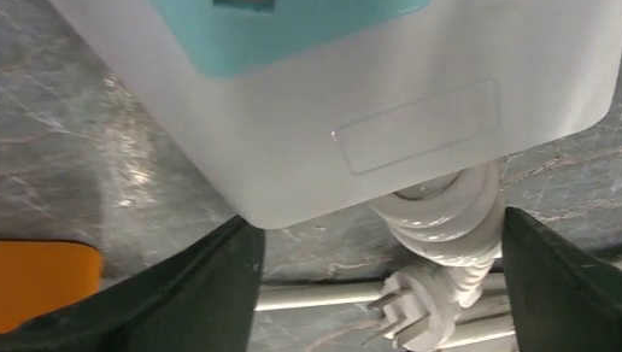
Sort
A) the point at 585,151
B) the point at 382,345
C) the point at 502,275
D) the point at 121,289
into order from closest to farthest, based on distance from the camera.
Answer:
1. the point at 121,289
2. the point at 585,151
3. the point at 502,275
4. the point at 382,345

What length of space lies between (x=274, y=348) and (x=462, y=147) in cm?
18.4

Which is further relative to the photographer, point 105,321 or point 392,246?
point 392,246

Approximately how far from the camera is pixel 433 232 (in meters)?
0.125

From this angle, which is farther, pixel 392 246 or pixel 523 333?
pixel 392 246

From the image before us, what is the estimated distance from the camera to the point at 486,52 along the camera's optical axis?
7.7cm

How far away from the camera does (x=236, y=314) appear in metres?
0.125

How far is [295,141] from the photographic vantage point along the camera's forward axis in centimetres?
8.6

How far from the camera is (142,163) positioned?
134 millimetres

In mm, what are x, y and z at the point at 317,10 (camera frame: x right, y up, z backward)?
(1, 21, -66)

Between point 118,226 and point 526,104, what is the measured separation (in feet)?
0.376

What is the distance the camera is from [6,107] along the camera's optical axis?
114 mm

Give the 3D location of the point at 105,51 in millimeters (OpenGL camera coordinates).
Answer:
(-26, 16, -70)

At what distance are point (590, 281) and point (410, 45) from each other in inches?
2.03

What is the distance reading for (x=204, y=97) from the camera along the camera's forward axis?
0.076 m

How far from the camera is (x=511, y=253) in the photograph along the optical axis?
127 millimetres

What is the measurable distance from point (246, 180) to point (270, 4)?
36 mm

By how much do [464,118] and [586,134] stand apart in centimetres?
8.7

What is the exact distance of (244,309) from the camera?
0.429ft

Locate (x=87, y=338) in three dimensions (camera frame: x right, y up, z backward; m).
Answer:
(-0.027, -0.019, -0.068)

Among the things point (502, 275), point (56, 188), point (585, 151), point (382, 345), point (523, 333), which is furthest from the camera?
point (382, 345)

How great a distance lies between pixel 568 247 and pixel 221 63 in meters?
0.078

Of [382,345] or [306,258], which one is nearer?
[306,258]
